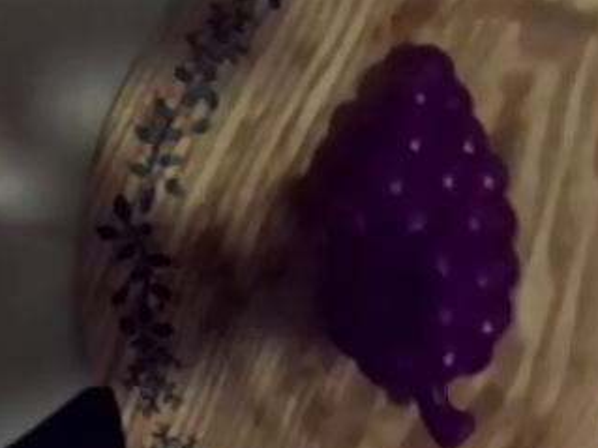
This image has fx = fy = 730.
i need the depth for the point at 501,165
Use mm.
274 mm
dist the point at 411,235 to the point at 94,377? Use mm.
136 mm
Judge whether the point at 235,400 lies more than 400 mm away from the camera.
no
